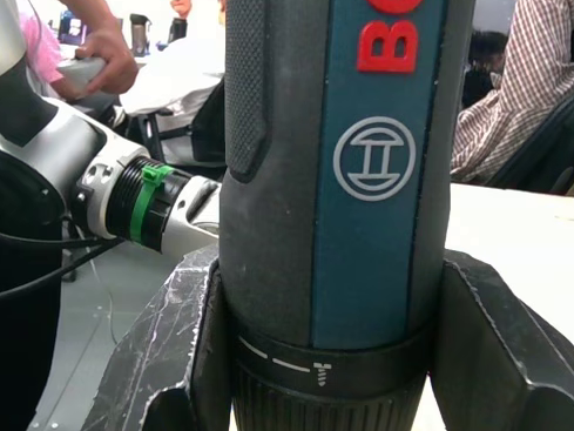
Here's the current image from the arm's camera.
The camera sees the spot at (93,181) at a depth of 282 mm.
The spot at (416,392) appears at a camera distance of 83 mm.
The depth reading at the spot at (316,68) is 58 mm.
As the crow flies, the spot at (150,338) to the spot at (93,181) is 243 mm.
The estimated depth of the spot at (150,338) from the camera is 64 mm.
